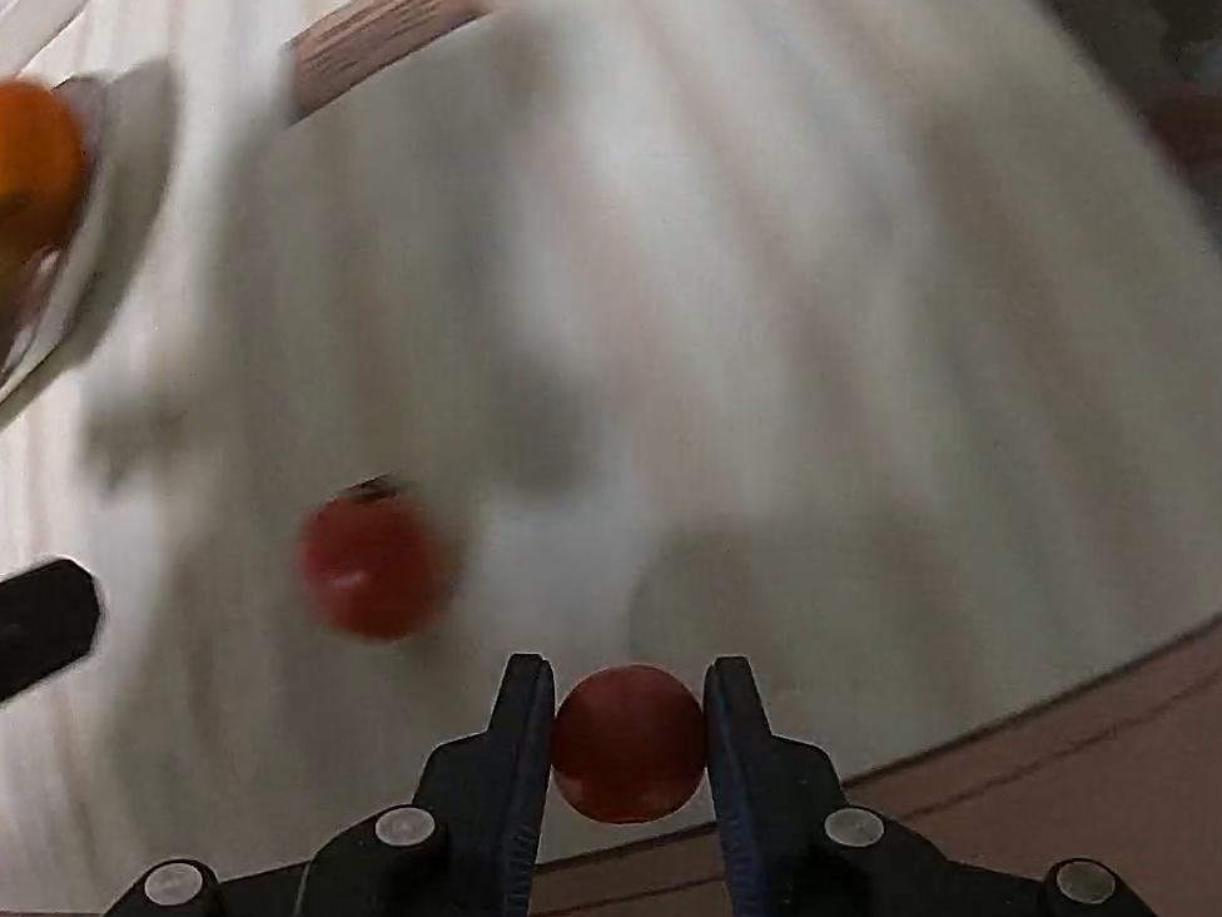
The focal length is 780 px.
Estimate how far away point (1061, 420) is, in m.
0.142
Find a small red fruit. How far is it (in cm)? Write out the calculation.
Pixel: (369, 560)
Edge pixels: (336, 496), (406, 635)
Span in pixels = √((406 − 336)² + (635 − 496)²) = 156 px
Physical span ≈ 3.4 cm
Distance = focal length × physical span ÷ span in pixels = 780 × 3.4 ÷ 156 = 17.0 cm
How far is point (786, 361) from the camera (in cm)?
16.1
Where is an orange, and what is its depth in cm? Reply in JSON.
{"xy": [1, 153], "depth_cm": 18.4}
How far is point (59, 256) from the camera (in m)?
0.205
